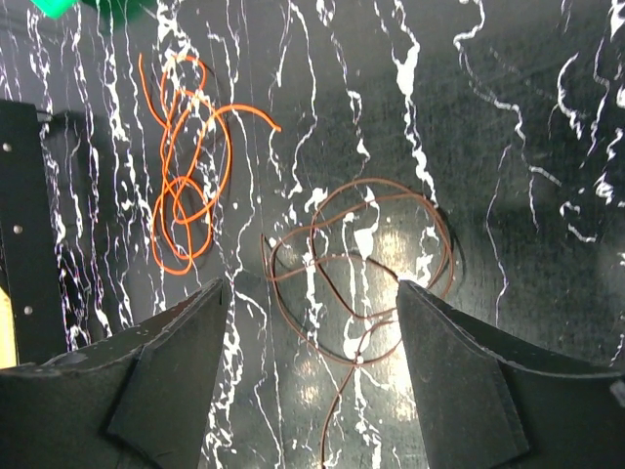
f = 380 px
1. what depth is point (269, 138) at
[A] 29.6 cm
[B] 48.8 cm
A
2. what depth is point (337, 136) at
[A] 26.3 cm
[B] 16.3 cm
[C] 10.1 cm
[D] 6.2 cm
A
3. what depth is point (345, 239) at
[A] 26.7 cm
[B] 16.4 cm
A
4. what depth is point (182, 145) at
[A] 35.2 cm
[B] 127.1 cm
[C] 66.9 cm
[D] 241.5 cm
A
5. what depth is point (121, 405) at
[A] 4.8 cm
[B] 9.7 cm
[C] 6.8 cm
C
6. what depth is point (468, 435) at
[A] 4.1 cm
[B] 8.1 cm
B
